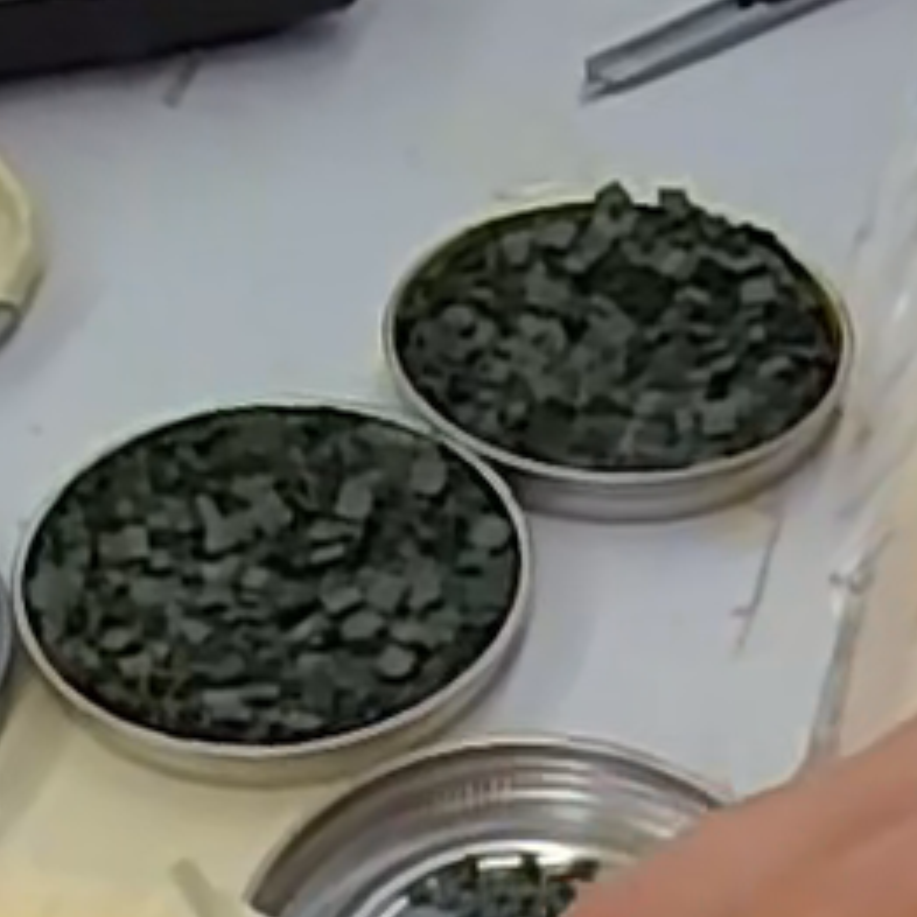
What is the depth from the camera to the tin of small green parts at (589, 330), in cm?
38.9
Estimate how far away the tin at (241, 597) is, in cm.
35.1
